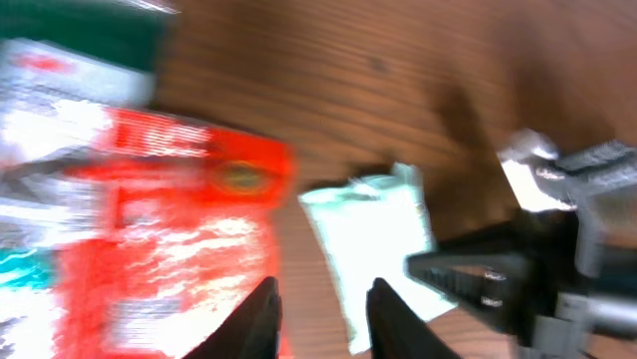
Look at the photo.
gripper lateral delta to the pale mint foil packet @ <368, 215> (cm; positive means left):
-4
jaw tips to the pale mint foil packet @ <368, 215> forward along the tool axis (cm):
15
